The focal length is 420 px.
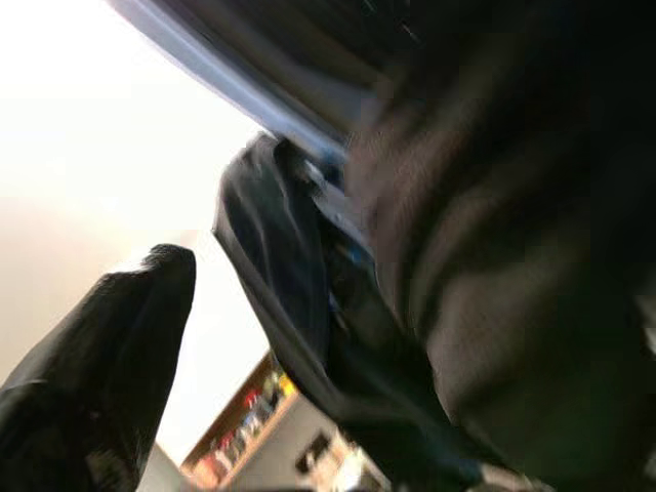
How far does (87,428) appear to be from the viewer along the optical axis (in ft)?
0.188

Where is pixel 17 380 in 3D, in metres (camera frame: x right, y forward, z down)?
(-0.043, 0.058, 0.019)

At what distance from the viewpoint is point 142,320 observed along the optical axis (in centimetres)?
6.9

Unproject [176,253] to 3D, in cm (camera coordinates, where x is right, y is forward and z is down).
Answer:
(-3.2, 8.8, 0.3)

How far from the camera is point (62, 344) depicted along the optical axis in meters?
0.061

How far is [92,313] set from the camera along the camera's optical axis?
6.5 centimetres

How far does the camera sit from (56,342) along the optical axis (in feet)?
0.200

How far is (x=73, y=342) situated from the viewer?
0.199 ft

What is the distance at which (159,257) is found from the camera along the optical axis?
3.23 inches

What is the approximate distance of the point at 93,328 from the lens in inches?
2.48

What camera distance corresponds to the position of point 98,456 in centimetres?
5.8
